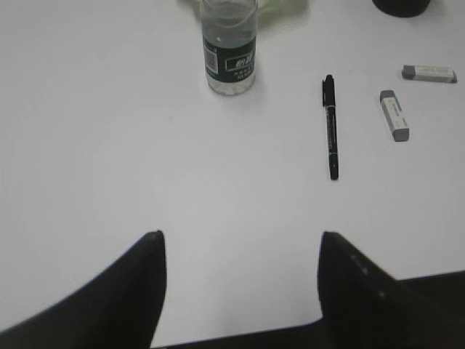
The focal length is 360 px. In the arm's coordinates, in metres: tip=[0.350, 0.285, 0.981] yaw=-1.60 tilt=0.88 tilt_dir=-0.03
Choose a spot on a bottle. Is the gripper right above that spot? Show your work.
Bottle: pixel (228, 19)
Spot straight below the gripper: (236, 326)
Error right in the picture ≈ -0.010 m
Error up in the picture ≈ 0.262 m
Picture right, in the arm's axes = (cos(yaw), sin(yaw)) = (cos(-1.60), sin(-1.60)) = (-0.029, -1.000)
Picture up, in the arm's axes = (-sin(yaw), cos(yaw)) = (1.000, -0.029)
Move = error right × picture right + error up × picture up = -0.010 × (-0.029, -1.000) + 0.262 × (1.000, -0.029) = (0.262, 0.002) m
Target = tip + move = (0.350, 0.285) + (0.262, 0.002) = (0.612, 0.287) m
Length of the move = √(0.262² + 0.002²) = 0.262 m
Lined up (within 0.02 m)? 0.262 ≥ 0.02, so no
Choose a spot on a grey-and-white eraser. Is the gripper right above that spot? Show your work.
Grey-and-white eraser: pixel (399, 129)
Spot straight below the gripper: (236, 326)
Error right in the picture ≈ 0.178 m
Error up in the picture ≈ 0.198 m
Picture right, in the arm's axes = (cos(yaw), sin(yaw)) = (cos(-1.60), sin(-1.60)) = (-0.029, -1.000)
Picture up, in the arm's axes = (-sin(yaw), cos(yaw)) = (1.000, -0.029)
Move = error right × picture right + error up × picture up = 0.178 × (-0.029, -1.000) + 0.198 × (1.000, -0.029) = (0.193, -0.184) m
Target = tip + move = (0.350, 0.285) + (0.193, -0.184) = (0.543, 0.101) m
Length of the move = √(0.193² + (-0.184)²) = 0.267 m
Lined up (within 0.02 m)? 0.267 ≥ 0.02, so no
